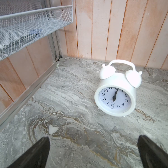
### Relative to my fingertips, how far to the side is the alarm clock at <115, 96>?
right by 44 mm

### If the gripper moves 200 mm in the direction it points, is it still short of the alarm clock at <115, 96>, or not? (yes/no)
no

